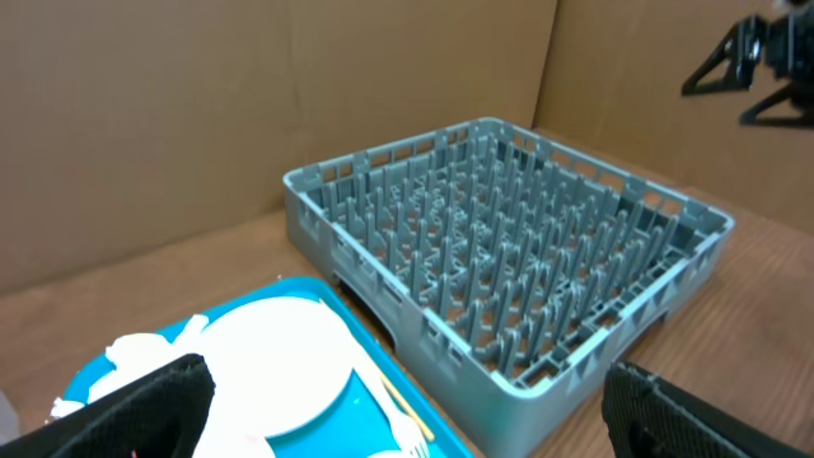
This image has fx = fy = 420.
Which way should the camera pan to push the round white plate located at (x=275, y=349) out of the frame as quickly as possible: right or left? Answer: right
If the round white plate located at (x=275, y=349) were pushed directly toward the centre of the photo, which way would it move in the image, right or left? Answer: right
